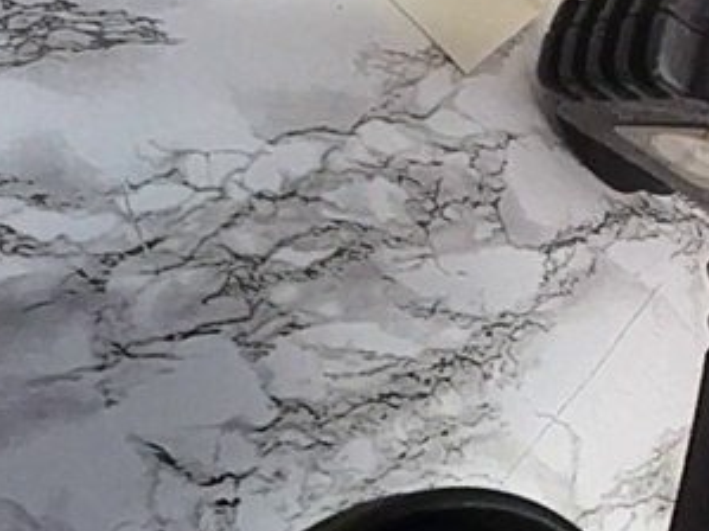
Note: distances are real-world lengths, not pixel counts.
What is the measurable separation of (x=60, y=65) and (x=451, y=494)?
0.181 m

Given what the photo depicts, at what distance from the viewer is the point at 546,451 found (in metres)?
0.276

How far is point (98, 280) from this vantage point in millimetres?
208

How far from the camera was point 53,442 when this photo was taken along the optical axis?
18.5cm

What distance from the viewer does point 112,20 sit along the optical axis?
24.3 cm

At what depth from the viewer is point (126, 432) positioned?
0.197 metres

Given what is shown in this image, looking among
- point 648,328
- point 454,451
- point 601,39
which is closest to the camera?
point 601,39

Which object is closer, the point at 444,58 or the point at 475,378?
the point at 475,378

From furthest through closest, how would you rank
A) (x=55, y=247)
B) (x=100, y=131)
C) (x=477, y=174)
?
(x=477, y=174) > (x=100, y=131) > (x=55, y=247)

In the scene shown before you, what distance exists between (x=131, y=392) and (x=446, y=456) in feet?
0.343

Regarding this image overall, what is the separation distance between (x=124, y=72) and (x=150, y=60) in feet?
0.037

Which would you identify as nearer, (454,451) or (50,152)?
(50,152)

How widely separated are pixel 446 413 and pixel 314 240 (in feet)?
0.232

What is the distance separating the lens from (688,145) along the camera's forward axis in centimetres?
9.1

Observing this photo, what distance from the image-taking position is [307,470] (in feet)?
0.724

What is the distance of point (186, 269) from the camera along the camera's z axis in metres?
0.225

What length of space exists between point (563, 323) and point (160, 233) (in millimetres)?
163

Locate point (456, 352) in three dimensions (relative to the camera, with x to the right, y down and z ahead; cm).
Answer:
(3.5, 2.9, 26.9)

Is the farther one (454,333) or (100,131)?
(454,333)

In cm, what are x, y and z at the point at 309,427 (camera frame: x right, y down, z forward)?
(-1.3, 4.7, 22.7)

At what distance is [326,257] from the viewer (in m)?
0.254

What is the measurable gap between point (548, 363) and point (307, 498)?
0.119 meters

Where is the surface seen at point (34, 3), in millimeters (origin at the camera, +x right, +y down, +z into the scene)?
(-99, -85, 230)
